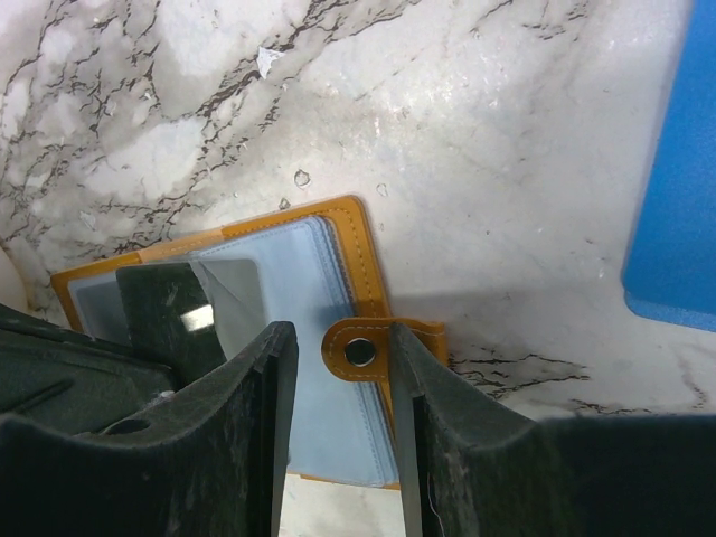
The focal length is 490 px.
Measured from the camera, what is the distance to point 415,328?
148mm

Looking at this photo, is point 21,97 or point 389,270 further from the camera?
point 21,97

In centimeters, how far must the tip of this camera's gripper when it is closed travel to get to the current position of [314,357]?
2.3

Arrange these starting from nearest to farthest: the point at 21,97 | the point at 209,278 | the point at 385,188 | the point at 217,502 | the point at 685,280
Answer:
1. the point at 217,502
2. the point at 685,280
3. the point at 385,188
4. the point at 209,278
5. the point at 21,97

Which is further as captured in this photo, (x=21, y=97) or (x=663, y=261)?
(x=21, y=97)

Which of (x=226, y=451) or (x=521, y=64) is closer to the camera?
(x=226, y=451)

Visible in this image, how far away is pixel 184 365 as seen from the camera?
188mm

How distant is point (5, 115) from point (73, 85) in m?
0.057

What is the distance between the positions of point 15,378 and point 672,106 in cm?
20.5

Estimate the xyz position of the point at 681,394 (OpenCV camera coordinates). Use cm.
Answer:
(8.1, 3.2, 12.0)

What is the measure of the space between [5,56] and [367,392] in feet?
0.703

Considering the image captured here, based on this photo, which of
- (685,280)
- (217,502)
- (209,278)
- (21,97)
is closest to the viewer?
(217,502)

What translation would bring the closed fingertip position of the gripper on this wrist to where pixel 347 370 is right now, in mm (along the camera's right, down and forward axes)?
(2, 13, 7)

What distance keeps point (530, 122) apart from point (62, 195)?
20.6 cm

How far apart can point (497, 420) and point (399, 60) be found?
97 millimetres

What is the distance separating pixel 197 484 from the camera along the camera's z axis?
0.060 meters

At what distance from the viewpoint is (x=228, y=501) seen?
73mm

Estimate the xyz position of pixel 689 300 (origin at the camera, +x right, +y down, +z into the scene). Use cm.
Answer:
(7.8, 0.7, 11.2)

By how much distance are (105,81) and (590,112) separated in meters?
0.173

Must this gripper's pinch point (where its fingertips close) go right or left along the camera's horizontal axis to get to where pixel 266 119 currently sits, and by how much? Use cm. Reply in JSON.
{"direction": "left", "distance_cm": 2.4}

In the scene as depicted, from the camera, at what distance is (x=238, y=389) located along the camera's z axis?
0.299 feet

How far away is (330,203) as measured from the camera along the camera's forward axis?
15.2cm

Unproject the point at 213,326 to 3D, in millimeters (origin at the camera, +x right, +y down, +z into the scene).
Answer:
(-54, 21, 179)

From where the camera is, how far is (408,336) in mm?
128

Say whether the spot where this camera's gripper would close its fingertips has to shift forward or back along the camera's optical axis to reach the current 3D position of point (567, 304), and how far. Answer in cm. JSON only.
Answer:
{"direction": "back", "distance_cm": 2.2}

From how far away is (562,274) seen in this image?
126mm

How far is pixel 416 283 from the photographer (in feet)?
0.483
